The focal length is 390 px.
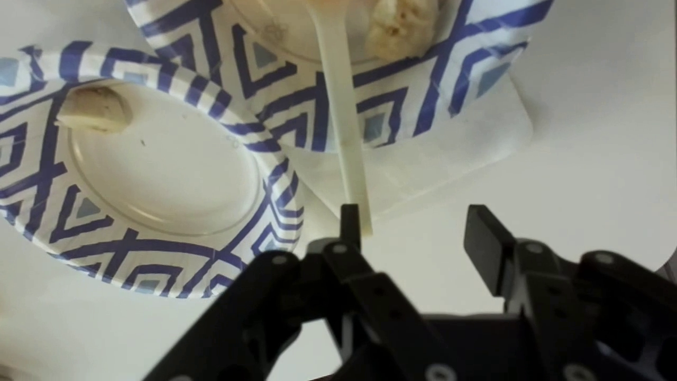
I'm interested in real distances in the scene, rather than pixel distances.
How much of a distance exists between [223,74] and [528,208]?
0.616 feet

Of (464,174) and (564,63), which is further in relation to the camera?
(464,174)

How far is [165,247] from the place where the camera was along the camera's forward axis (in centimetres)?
23.1

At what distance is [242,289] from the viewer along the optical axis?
0.345ft

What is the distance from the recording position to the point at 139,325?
30.6 centimetres

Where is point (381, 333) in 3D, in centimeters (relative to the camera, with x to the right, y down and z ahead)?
(0.8, 3.0, 8.2)

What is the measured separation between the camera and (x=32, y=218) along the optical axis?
0.196 meters

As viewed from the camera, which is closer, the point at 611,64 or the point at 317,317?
the point at 317,317

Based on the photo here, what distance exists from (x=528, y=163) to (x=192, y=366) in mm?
196

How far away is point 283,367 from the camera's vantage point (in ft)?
1.152

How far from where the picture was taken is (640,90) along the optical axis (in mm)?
187

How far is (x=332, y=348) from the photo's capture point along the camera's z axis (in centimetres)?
33.2

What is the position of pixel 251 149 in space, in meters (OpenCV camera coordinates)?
(-0.038, -0.018, 0.162)

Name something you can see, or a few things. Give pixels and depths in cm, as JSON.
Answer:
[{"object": "blue-and-white patterned bowl", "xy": [296, 114], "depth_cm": 16.6}]

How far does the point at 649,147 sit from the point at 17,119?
30.8cm

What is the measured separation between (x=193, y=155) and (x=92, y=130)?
0.046 meters

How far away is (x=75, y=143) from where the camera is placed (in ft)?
0.652

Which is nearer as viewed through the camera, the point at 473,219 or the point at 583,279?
the point at 583,279
